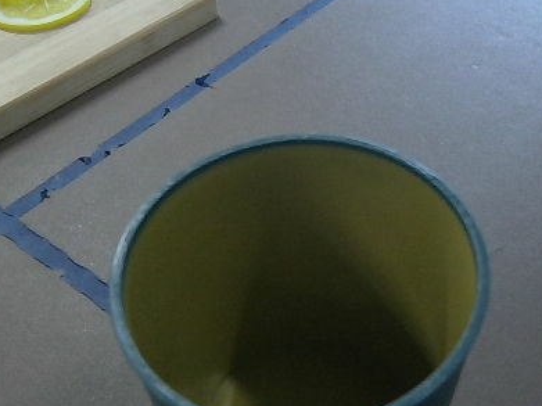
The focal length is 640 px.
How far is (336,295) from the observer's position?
204 mm

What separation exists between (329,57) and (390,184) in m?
0.213

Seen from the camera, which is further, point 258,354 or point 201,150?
point 201,150

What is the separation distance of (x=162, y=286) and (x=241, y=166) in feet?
0.122

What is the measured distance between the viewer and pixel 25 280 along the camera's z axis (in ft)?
0.871

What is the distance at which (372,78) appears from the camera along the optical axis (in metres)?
0.350

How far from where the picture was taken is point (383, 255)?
0.186 meters

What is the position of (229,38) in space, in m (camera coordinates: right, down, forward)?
(-0.024, -0.097, 0.385)

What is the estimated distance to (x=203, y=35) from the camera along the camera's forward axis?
15.33 inches

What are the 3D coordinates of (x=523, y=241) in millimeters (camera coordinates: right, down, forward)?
(105, 16, 262)

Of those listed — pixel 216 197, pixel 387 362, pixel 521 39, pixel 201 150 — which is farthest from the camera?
pixel 521 39

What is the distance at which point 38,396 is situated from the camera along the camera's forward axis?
22.8 centimetres

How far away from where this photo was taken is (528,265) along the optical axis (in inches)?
9.98

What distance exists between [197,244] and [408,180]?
5.9cm

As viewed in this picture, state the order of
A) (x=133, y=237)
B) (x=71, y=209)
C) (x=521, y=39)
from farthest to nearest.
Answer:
(x=521, y=39), (x=71, y=209), (x=133, y=237)

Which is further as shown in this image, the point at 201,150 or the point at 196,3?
the point at 196,3

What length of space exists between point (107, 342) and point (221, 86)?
162mm

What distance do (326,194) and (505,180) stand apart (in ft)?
0.468

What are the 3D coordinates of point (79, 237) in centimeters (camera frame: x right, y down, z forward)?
(-8.1, 1.5, 28.0)

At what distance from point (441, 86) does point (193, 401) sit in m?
0.221

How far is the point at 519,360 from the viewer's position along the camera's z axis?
22.4 centimetres

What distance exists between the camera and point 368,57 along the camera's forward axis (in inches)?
14.33

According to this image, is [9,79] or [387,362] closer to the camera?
[387,362]
